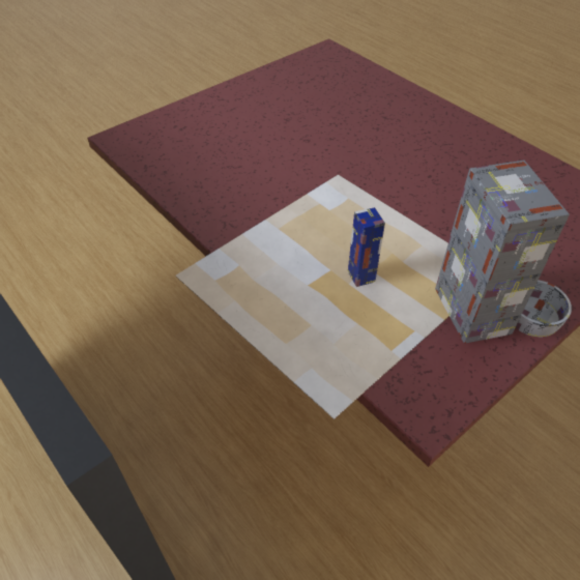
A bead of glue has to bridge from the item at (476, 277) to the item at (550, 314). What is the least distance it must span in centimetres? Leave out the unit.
0.5

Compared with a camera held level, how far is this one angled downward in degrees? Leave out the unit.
49

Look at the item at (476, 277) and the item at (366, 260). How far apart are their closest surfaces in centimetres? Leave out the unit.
9.8

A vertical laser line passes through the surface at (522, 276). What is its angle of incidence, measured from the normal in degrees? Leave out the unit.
90

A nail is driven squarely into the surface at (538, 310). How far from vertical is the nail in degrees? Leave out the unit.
0

